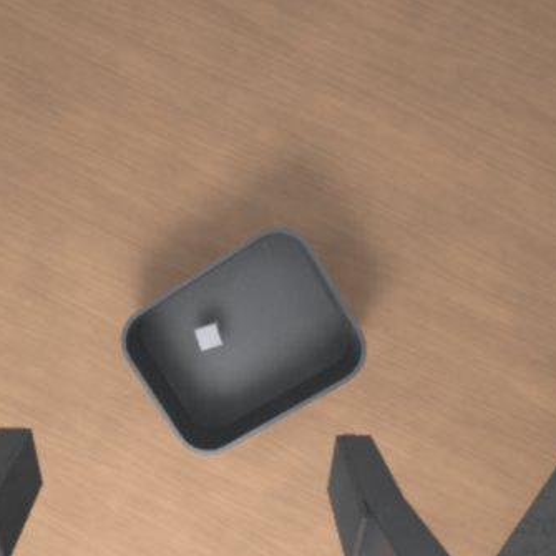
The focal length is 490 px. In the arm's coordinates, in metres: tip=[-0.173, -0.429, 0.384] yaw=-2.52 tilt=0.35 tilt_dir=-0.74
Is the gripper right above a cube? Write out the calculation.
Cube: at (209, 336)
Going straight down, the gripper lands at: (229, 332)
Offset right in the picture ≈ -0.017 m
Offset up in the picture ≈ -0.001 m
Picture right, in the arm's axes = (cos(yaw), sin(yaw)) = (cos(-2.52), sin(-2.52)) = (-0.813, -0.582)
Picture up, in the arm's axes = (-sin(yaw), cos(yaw)) = (0.582, -0.813)
Move = offset right × picture right + offset up × picture up = -0.017 × (-0.813, -0.582) + (-0.001) × (0.582, -0.813) = (0.013, 0.011) m
Goal = tip + move = (-0.173, -0.429) + (0.013, 0.011) = (-0.160, -0.418) m
Distance to move = √(0.013² + 0.011²) = 0.017 m
Lined up (within 0.02 m)? 0.017 < 0.02, so yes
